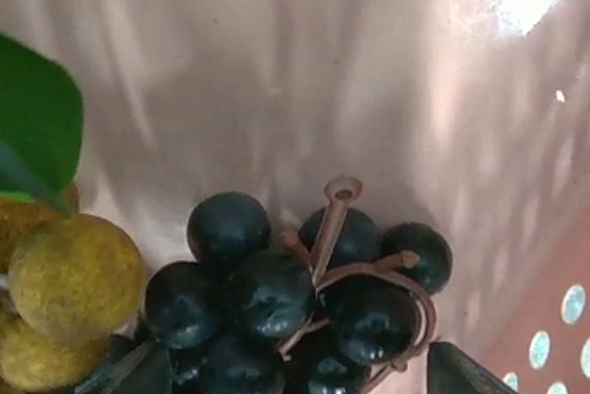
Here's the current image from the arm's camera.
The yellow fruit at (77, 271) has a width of 21 mm.
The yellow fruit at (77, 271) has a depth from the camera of 107 mm.
